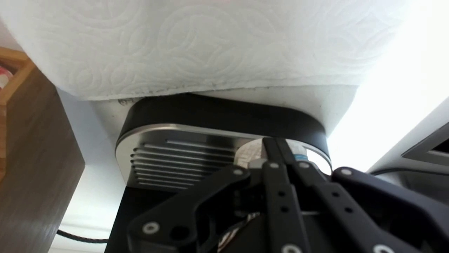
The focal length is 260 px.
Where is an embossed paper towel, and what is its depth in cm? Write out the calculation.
Location: (114, 48)
Endpoints: (24, 49), (382, 49)
Size in the image = 382 - 24 = 358 px
Physical size ~ 24.2 cm
Distance from the camera = focal length * physical size / size in the image = 260 * 24.2 / 358 = 17.6 cm
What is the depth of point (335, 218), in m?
0.085
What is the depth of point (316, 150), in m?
0.208
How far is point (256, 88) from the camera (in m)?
0.206
